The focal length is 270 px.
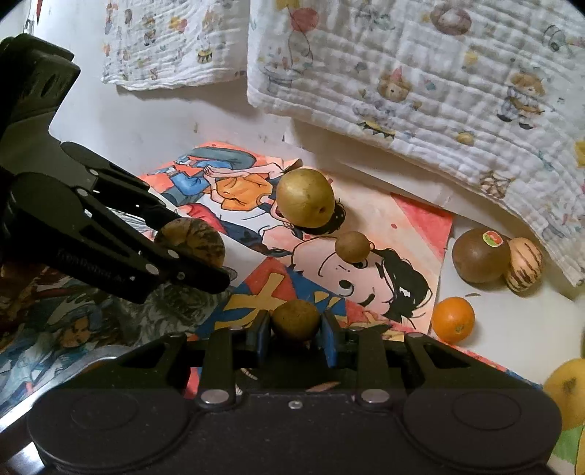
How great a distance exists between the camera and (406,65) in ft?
0.607

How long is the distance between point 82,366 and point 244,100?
1.165 ft

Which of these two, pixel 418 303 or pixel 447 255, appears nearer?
pixel 418 303

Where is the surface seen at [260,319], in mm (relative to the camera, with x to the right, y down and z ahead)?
(-16, 32, 124)

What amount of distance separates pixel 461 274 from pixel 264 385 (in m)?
0.194

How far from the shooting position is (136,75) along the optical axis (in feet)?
1.290

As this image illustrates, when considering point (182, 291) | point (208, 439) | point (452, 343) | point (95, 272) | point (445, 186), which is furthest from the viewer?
point (445, 186)

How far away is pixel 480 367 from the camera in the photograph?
60 mm

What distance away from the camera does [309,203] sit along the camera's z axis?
0.230 meters

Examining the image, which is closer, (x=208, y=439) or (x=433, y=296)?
(x=208, y=439)

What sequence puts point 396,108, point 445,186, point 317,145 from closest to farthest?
point 396,108 < point 445,186 < point 317,145

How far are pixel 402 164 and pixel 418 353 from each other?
0.733ft

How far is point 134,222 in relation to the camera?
0.242 meters

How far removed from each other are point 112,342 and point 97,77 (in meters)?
0.784

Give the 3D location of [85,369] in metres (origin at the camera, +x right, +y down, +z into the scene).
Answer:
(-0.133, 0.074, 0.123)

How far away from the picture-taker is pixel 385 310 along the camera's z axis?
19.5cm

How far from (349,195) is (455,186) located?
122 mm

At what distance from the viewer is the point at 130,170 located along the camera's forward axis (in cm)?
62.0

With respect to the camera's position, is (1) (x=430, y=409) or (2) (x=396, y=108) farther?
(2) (x=396, y=108)

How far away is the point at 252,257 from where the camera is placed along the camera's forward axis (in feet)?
0.740

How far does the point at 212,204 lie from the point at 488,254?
278 mm

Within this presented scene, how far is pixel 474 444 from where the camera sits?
34mm

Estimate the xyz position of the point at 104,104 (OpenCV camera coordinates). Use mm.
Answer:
(-533, -411, 541)
